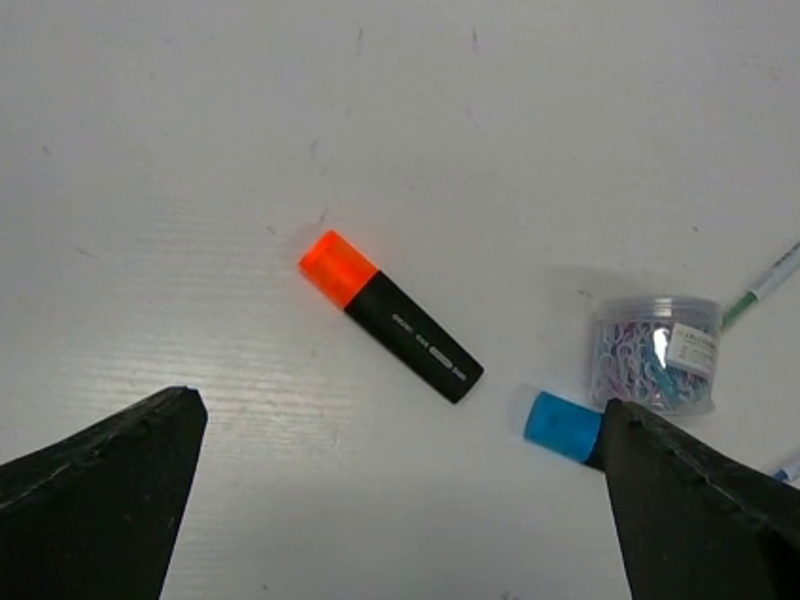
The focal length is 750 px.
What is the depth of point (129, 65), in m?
0.376
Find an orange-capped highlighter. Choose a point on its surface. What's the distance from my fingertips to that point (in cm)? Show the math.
Where the fingertips would meet: at (397, 412), depth: about 14.9 cm
Orange-capped highlighter: at (345, 275), depth: about 35.9 cm
Ahead = object depth - fingertip depth = 35.9 - 14.9 = 21.0 cm
Right of the fingertips: about -3.4 cm
Down from the fingertips: about -4.2 cm
Straight-line distance = sqrt(ahead^2 + right^2 + down^2) = sqrt(21.0^2 + (-3.4)^2 + (-4.2)^2) = 21.7 cm
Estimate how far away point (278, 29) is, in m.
0.392
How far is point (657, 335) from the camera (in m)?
0.342
